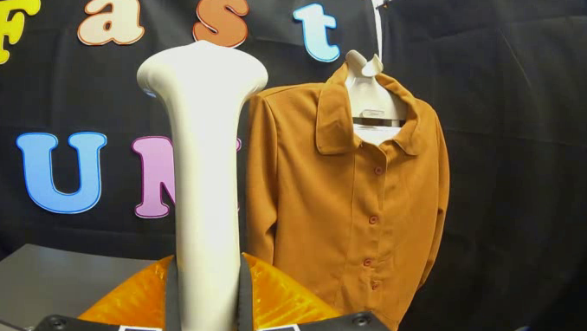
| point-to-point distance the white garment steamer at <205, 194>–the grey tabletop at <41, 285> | 48.2 centimeters |
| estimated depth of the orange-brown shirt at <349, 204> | 46.7 centimeters |
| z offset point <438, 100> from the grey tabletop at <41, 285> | 65.6 centimeters |
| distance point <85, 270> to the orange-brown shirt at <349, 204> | 51.0 centimeters |
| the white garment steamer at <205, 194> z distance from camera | 12.3 centimeters |
